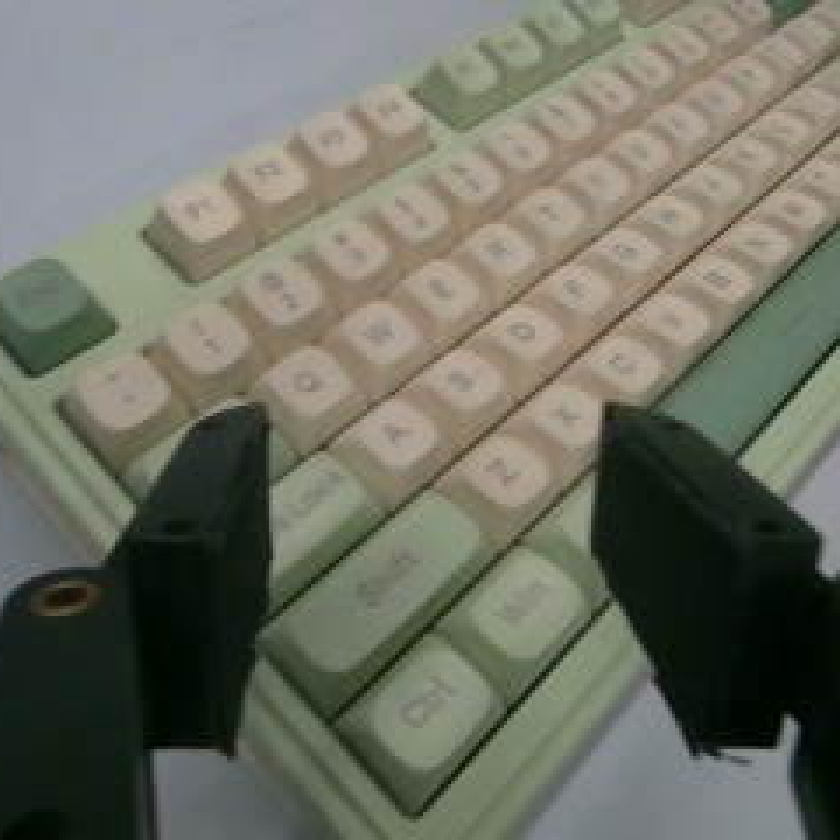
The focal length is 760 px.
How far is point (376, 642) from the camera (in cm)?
12.0
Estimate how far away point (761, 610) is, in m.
0.068
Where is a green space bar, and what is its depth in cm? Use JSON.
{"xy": [736, 386], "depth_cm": 15.7}
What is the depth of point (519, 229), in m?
0.177
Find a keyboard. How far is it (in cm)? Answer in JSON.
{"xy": [659, 208], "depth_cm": 18.4}
